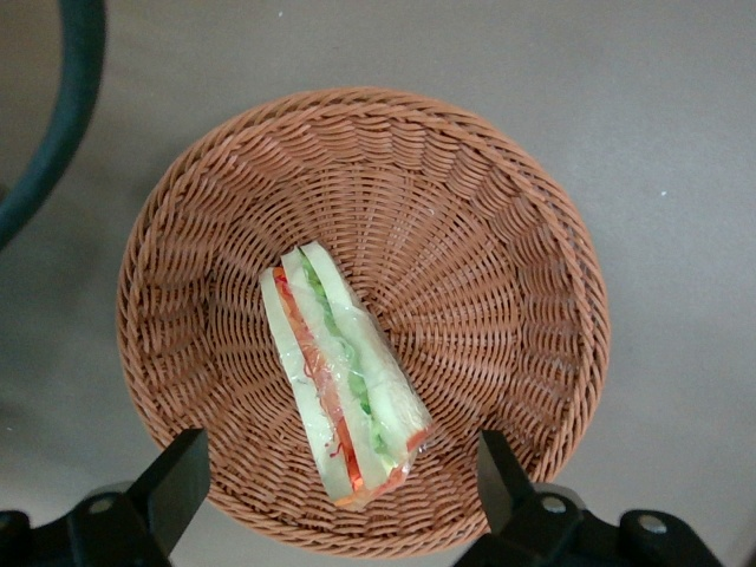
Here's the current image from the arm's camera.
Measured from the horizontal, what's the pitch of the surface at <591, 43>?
0 degrees
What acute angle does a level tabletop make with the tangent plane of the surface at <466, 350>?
7 degrees
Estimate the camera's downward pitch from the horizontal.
77 degrees
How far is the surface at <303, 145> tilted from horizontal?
61 degrees
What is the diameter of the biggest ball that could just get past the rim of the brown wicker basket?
0.272 m
